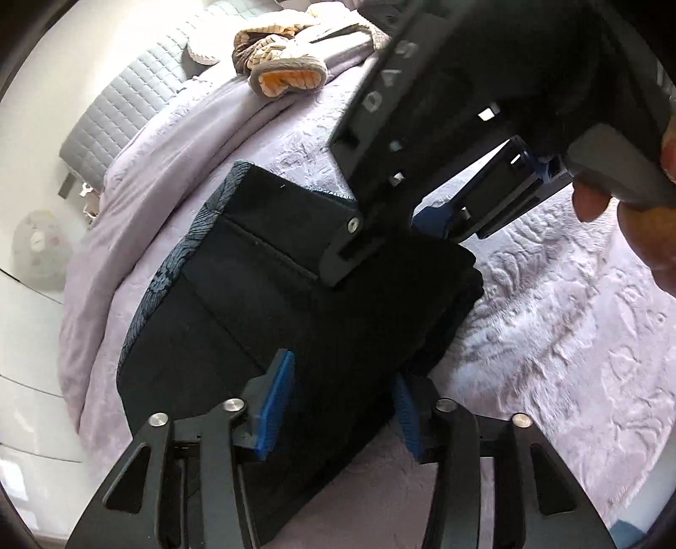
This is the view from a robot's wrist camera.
1. Estimate depth: the point at [540, 153]. Measure in cm. Roughly is fine. Use a full sentence.
Seen from the camera, the point at [540, 153] lies at a depth of 6 cm.
2. depth of the point at [491, 433]
Measure in cm. Roughly is fine. Use a full sentence.
The depth of the point at [491, 433] is 6 cm.
3. which is nearer, the point at [243, 113] or the point at [132, 191]
Use a full sentence.
Out of the point at [243, 113] and the point at [132, 191], closest to the camera is the point at [243, 113].
4. How far away does the point at [346, 300] sit from the point where this was shot? Measure in cm. Roughly is fine. Use a full sentence.
The distance between the camera and the point at [346, 300] comes out to 14 cm.
5. The point at [382, 267] vs the point at [290, 148], which is nearer the lens? Use a full sentence.
Of the point at [382, 267] and the point at [290, 148], the shallower in depth is the point at [382, 267].
6. Estimate how far the point at [540, 153] lies from the point at [243, 113] in the physical scene. Measure in cm. Roughly is fine. Use a full sentence.
The 3D distance between the point at [243, 113] and the point at [540, 153] comes to 48 cm.
